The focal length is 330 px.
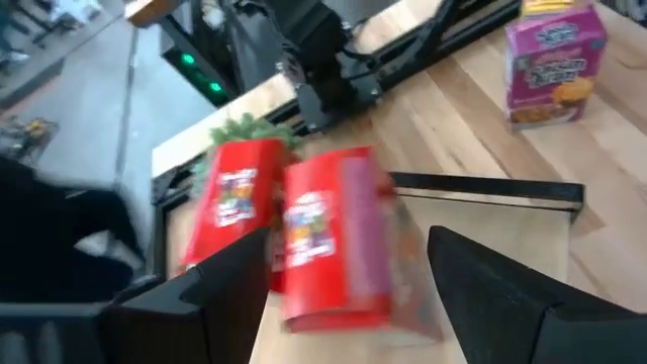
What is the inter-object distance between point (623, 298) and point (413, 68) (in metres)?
0.371

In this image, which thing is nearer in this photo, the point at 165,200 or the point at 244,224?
the point at 244,224

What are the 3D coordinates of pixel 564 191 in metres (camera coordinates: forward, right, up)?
(0.181, 0.133, -0.004)

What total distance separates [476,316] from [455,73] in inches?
18.29

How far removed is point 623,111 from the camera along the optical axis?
0.354 metres

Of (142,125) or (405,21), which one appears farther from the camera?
(142,125)

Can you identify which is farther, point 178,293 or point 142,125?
point 142,125

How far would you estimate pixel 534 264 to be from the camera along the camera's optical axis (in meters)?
0.199

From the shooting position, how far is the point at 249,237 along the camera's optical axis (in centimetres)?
9.3

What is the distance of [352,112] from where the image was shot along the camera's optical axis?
1.625 ft

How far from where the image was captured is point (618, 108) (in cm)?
35.8

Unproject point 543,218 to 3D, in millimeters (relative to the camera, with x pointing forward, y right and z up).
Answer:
(208, 140, -22)

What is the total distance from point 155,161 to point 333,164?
2.071 feet

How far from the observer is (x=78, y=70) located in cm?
368.1

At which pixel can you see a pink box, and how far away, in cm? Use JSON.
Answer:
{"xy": [554, 62], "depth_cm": 30.5}

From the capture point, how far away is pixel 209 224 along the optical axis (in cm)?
14.8

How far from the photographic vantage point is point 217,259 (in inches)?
3.04

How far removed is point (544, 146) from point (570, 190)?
230 mm
